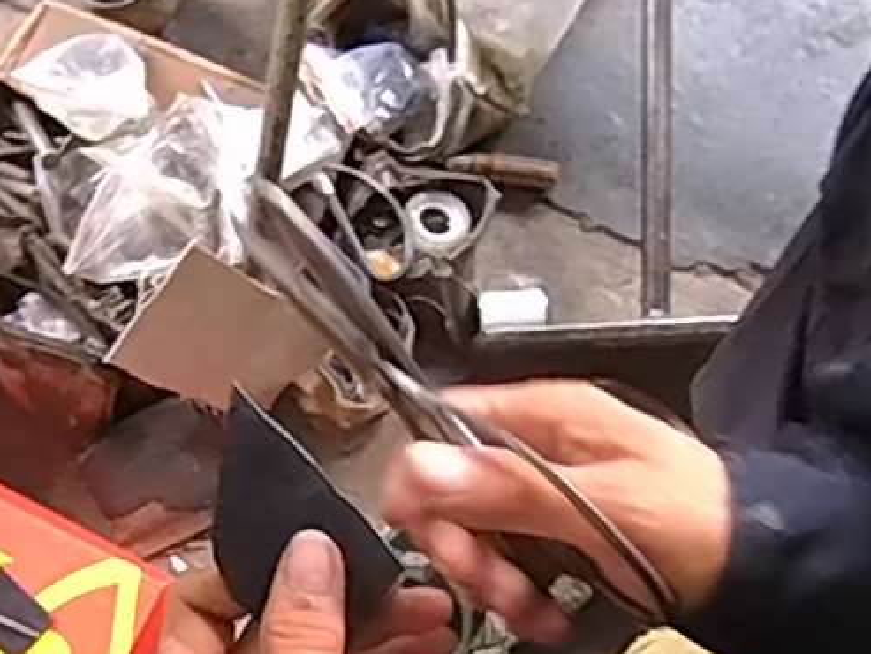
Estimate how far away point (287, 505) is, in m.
0.328
